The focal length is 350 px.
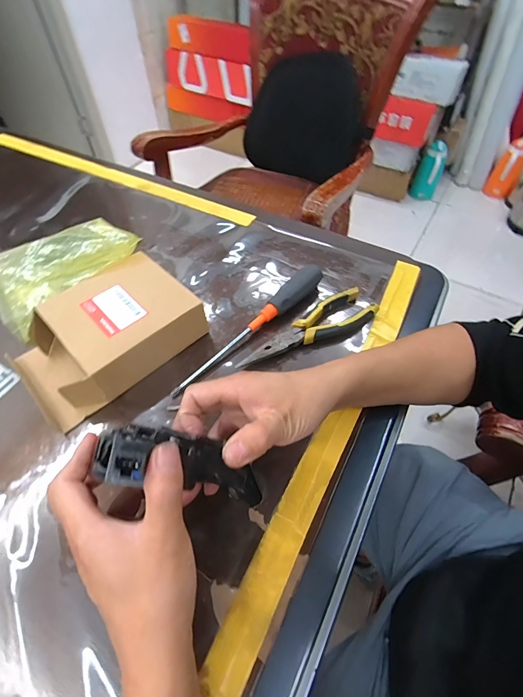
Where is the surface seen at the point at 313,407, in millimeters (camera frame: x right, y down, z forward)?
(43, 48, 289)

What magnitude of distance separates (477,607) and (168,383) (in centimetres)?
39.9

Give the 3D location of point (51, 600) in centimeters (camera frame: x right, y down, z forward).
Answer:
(-17.9, 21.6, 30.0)

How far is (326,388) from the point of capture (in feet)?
0.971

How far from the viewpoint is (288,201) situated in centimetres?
111.2

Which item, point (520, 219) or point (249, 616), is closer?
point (249, 616)

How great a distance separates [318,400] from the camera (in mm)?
291

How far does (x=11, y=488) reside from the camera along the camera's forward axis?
0.341 m

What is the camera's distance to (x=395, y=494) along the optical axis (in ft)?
1.734

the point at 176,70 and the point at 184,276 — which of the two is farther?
the point at 176,70

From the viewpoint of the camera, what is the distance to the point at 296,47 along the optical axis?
108.1 centimetres

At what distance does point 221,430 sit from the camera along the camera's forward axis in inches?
12.90

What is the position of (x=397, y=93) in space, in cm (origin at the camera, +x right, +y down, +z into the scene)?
(67.0, -125.2, 172.1)

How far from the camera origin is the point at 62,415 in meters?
0.380

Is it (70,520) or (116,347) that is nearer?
(70,520)

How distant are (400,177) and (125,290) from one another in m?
2.099

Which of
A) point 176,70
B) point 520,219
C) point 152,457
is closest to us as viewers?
point 152,457

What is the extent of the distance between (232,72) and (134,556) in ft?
8.660

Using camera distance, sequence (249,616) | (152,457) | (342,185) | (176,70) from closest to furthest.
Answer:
1. (152,457)
2. (249,616)
3. (342,185)
4. (176,70)

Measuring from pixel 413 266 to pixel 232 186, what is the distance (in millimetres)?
886

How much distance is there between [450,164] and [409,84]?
2.345ft

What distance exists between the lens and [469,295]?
1.701 meters

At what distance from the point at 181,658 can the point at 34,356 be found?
35.7cm
